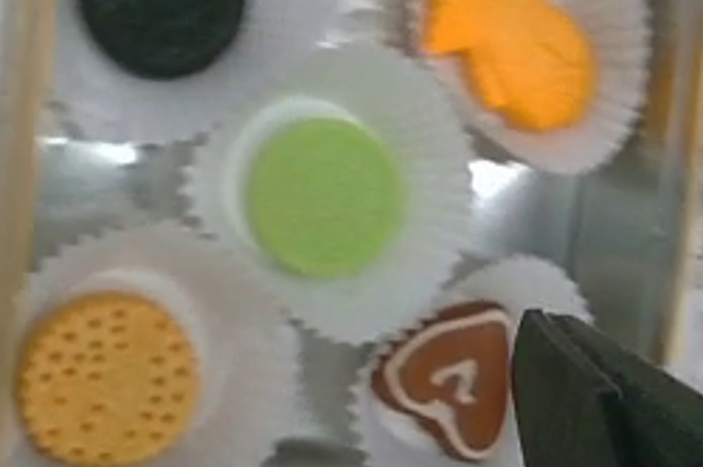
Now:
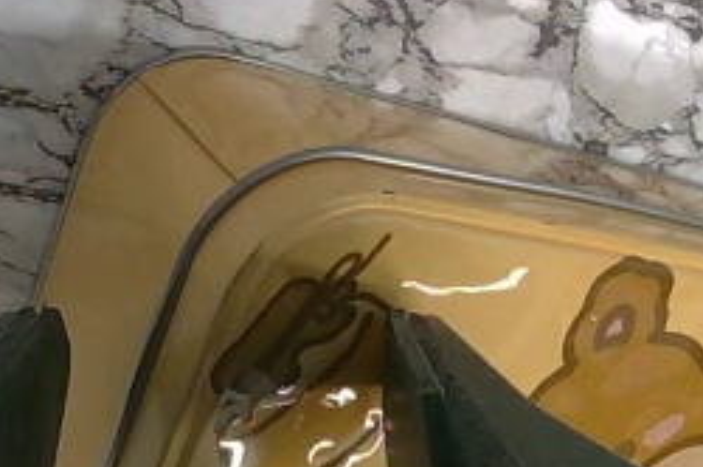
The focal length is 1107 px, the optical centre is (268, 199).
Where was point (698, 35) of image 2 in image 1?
out of view
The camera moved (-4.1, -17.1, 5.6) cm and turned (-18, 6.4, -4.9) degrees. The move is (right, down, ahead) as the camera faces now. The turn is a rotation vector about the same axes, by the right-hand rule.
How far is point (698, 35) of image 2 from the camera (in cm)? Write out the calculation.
Same point in image 1: out of view, so can't triangulate
Depth ≈ 23.7 cm
